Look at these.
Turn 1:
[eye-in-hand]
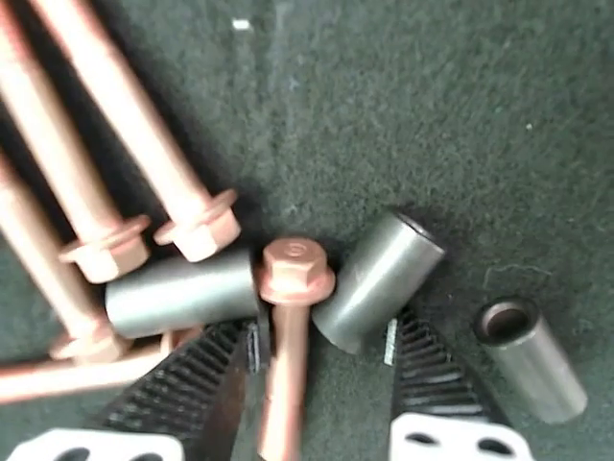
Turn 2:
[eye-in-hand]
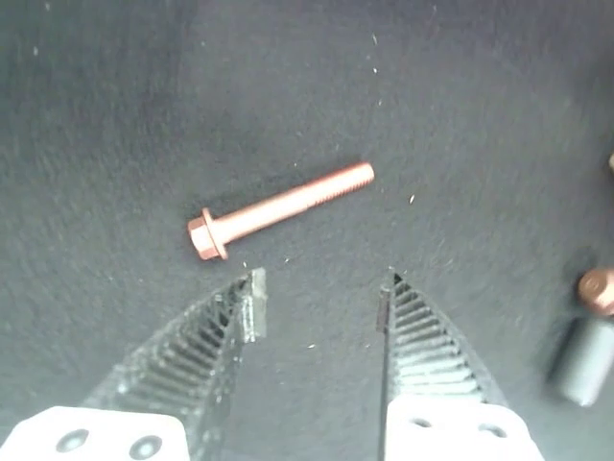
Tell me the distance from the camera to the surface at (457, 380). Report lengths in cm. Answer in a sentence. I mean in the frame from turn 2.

The range from the camera to the surface at (457, 380) is 8.7 centimetres.

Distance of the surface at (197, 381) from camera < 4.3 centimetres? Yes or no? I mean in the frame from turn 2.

No

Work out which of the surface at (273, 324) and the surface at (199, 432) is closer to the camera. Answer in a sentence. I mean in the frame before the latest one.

Between the surface at (199, 432) and the surface at (273, 324), the nearer to the camera turns out to be the surface at (199, 432).

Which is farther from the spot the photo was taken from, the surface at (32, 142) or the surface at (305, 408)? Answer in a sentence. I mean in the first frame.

Comparing the surface at (305, 408) and the surface at (32, 142), the more distant object is the surface at (305, 408).

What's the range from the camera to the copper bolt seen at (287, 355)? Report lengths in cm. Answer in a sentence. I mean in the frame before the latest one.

The distance between the camera and the copper bolt seen at (287, 355) comes out to 13.3 centimetres.

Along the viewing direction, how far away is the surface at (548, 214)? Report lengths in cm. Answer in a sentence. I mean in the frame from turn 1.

The surface at (548, 214) sits 14.2 centimetres from the camera.

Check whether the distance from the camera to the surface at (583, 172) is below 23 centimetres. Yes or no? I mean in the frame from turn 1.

Yes

